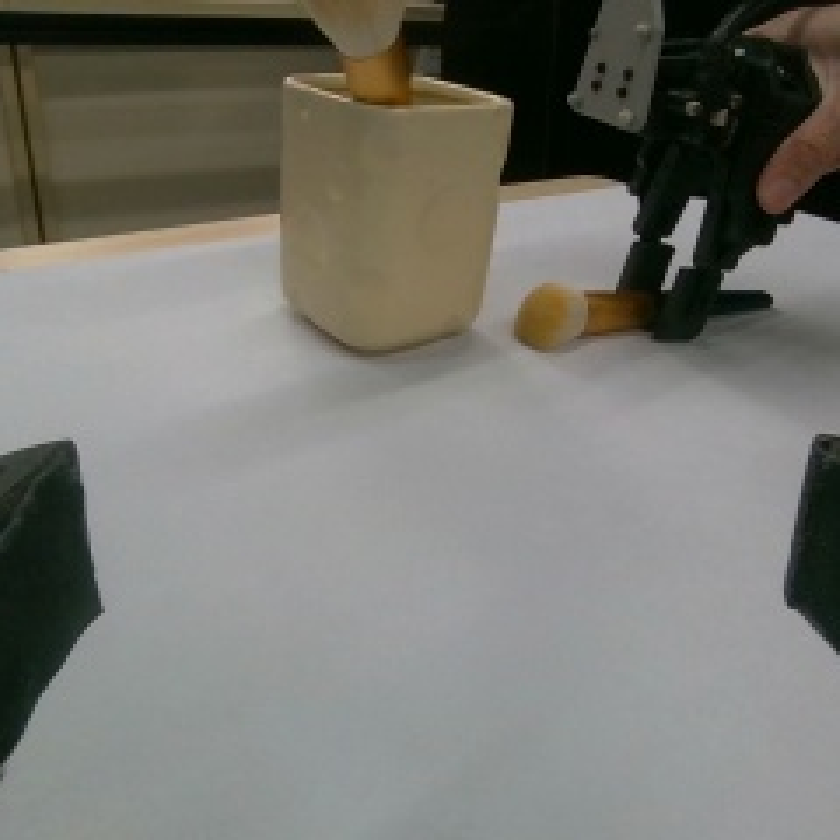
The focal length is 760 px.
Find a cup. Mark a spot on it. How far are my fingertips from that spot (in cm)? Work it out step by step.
Where the fingertips would meet: pixel (429, 470), depth ≈ 11.4 cm
Cup: pixel (393, 211), depth ≈ 31.1 cm
Ahead = object depth − fingertip depth = 31.1 − 11.4 = 19.7 cm
Right of the fingertips ≈ 0.2 cm
Down from the fingertips ≈ -9.3 cm
Straight-line distance = √(ahead² + right² + down²) = √(19.7² + 0.2² + (-9.3)²) = 21.8 cm
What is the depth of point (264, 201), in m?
1.705
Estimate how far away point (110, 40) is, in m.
1.027
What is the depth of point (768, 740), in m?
0.187
